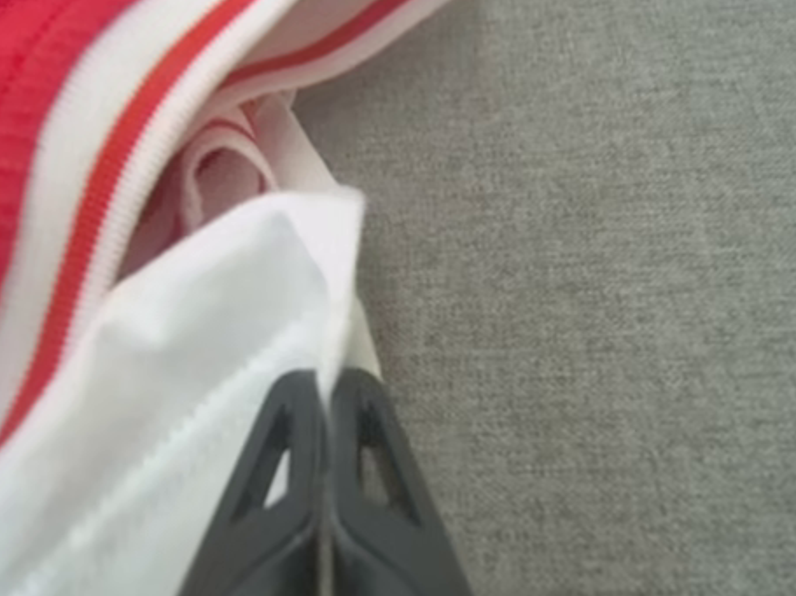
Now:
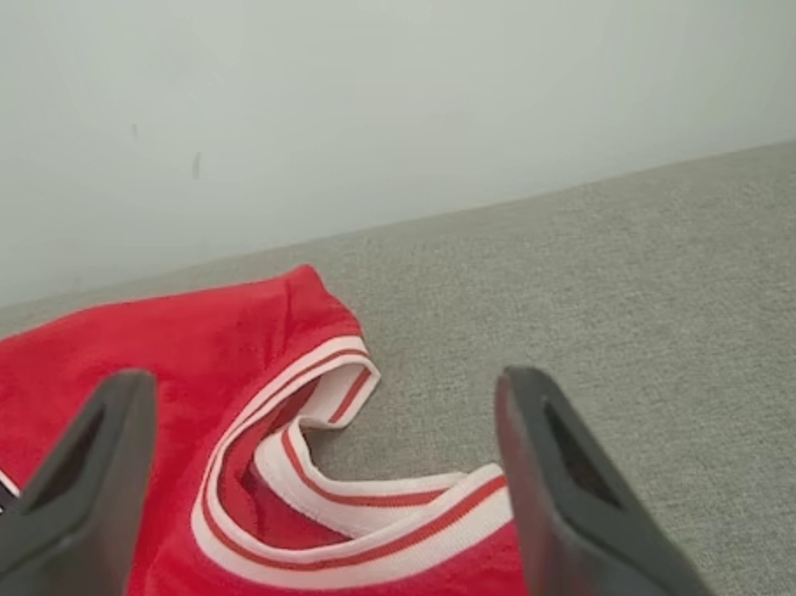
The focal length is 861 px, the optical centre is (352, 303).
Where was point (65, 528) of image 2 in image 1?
on the gripper
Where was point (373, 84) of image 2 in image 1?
out of view
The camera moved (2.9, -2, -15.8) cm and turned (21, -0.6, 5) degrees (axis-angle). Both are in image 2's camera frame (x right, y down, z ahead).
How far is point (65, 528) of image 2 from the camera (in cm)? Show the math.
Match in image 1: it moves with the camera, so can't triangulate
Estimated depth ≈ 8.2 cm
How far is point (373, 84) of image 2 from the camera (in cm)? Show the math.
Match in image 1: out of view, so can't triangulate
Estimated depth ≈ 53.9 cm
